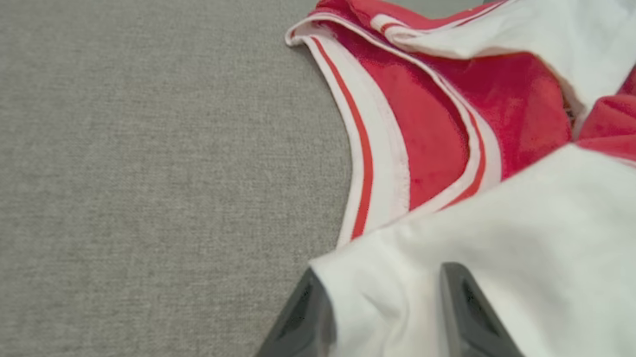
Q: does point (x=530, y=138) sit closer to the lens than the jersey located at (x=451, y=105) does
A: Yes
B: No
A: A
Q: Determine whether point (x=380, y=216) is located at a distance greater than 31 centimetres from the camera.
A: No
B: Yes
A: A
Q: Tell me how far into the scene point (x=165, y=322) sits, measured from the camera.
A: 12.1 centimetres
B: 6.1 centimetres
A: A
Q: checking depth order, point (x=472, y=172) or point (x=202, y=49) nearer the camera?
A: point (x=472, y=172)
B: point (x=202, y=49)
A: A
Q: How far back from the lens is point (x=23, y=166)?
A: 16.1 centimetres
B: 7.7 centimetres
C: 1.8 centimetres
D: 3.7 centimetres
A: A
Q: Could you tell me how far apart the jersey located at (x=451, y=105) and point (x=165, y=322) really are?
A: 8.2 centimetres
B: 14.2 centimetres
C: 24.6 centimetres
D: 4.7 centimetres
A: B
